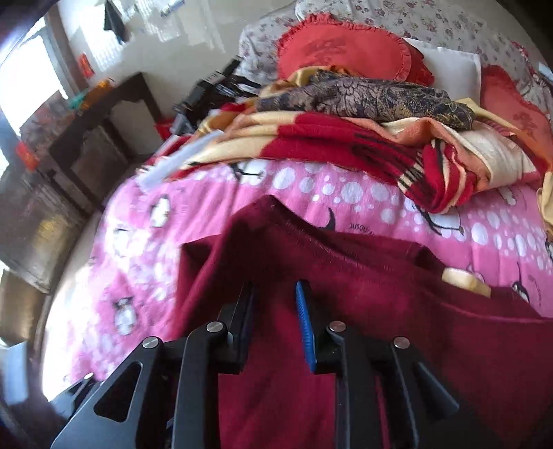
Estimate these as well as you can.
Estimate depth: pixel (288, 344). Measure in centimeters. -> approximately 11.5 cm
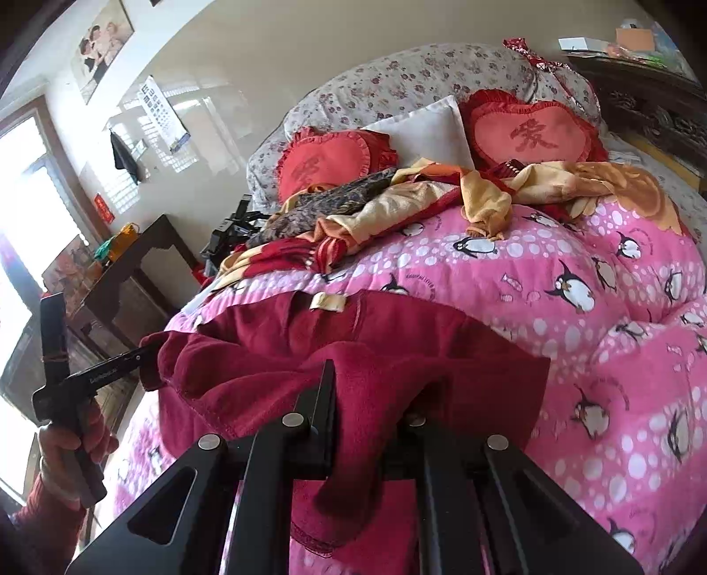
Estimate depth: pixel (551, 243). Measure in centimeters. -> approximately 23.1 cm
